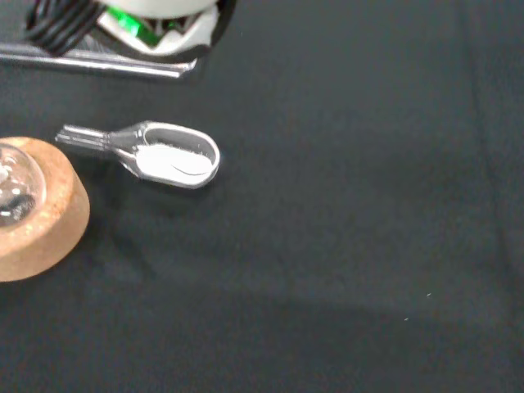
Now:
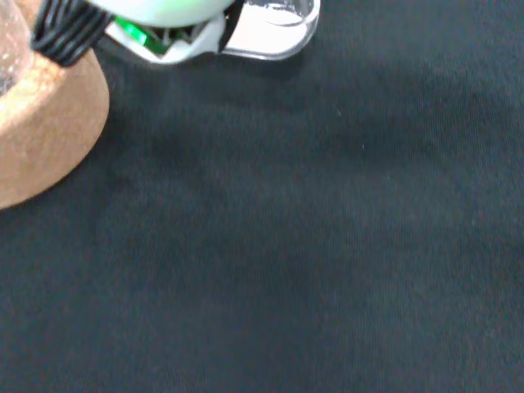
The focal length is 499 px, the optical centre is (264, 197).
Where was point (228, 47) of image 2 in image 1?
[165, 178]
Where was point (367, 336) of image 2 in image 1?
[224, 356]
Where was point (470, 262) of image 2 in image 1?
[284, 316]
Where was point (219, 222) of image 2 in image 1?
[151, 290]
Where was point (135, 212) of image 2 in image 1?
[103, 283]
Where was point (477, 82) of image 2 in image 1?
[308, 207]
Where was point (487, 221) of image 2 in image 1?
[298, 293]
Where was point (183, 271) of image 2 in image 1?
[129, 319]
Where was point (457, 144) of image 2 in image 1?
[290, 246]
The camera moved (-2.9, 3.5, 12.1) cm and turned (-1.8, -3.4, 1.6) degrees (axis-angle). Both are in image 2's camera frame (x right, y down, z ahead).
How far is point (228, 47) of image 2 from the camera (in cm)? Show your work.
Match in image 1: (165, 178)
Lens distortion: small
Without the rotation = (165, 178) rotated by (1.8, 3.4, -1.6) degrees = (195, 165)
Disparity in y = 165 - 47 = 118 px
Pixels from centre = 165 - 197 = -32 px
Depth = (focal length · move down - pixels from centre · move ahead) / disparity = (499 · 3.5 - (-32) · 12.1) / 118 = (1746.5 - (-387.2)) / 118 = 2133.7 / 118 = 18.1 cm
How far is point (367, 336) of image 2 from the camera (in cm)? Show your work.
Match in image 1: (224, 356)
Lens distortion: small
Without the rotation = (224, 356) rotated by (1.8, 3.4, -1.6) degrees = (258, 339)
Disparity in x = 258 - 367 = -109 px
Pixels from centre = 258 - 264 = -6 px
Depth = (focal length · move right - pixels from centre · move ahead) / disparity = (499 · (-2.9) - (-6) · 12.1) / (-109) = (-1447.1 - (-72.6)) / (-109) = -1374.5 / (-109) = 12.6 cm
